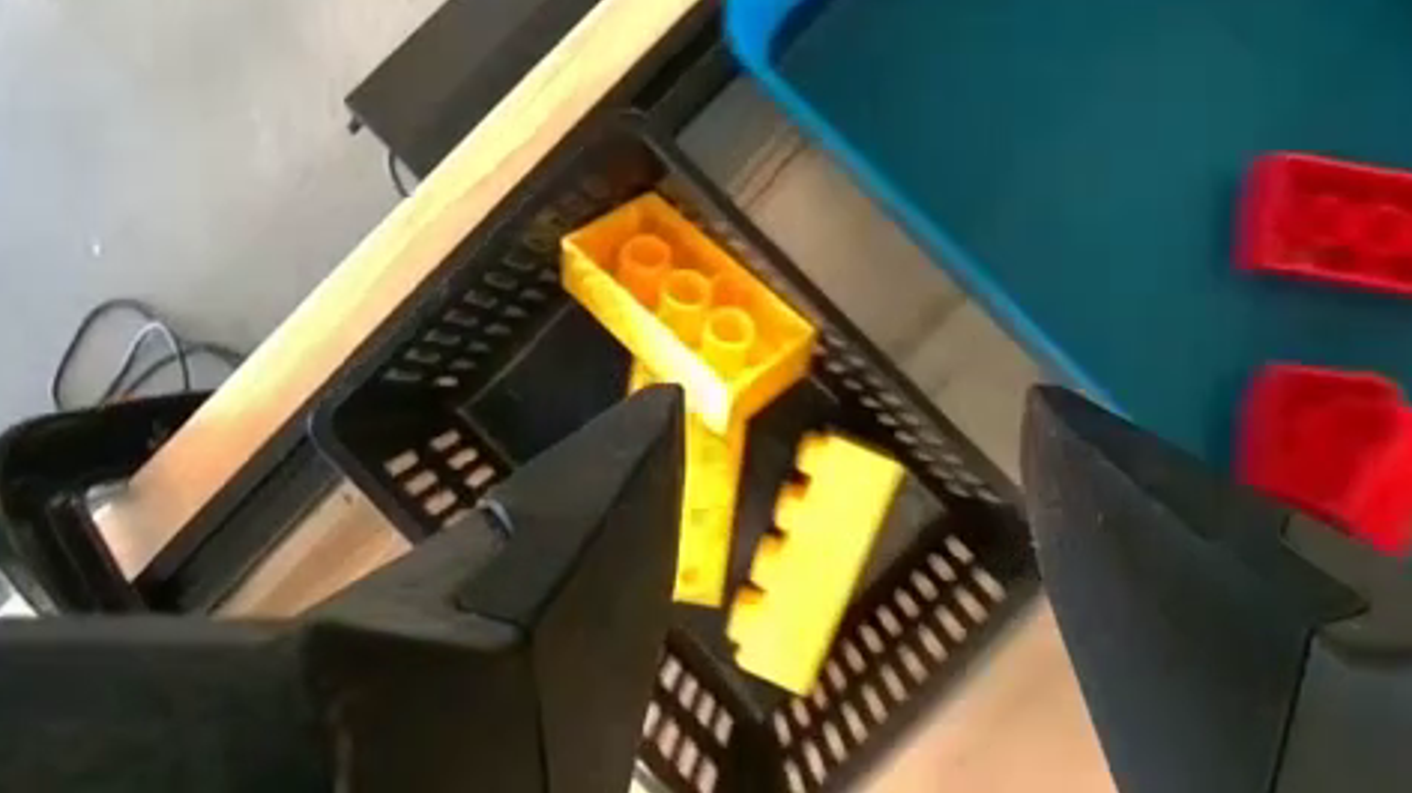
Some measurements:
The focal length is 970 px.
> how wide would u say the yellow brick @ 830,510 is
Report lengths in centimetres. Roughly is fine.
3 centimetres
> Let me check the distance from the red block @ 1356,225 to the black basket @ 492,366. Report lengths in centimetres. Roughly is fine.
25 centimetres
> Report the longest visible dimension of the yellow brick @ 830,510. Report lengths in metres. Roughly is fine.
0.06 metres
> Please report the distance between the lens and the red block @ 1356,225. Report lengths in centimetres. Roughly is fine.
27 centimetres
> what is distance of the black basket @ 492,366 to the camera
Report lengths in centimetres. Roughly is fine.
28 centimetres
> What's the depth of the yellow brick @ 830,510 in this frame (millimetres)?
253 millimetres
